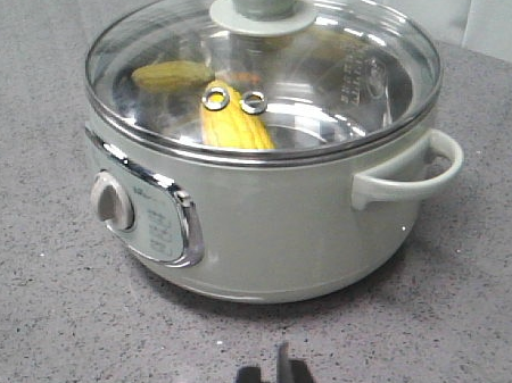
Question: I'm curious how long the round knob seen at 109,199 is. [millimetres] Tell me briefly.
Answer: It comes to about 38 millimeters.

Question: The round knob seen at 109,199 and the pot seen at 230,165: which is further from the camera? Tell me briefly.
Answer: It would be the round knob.

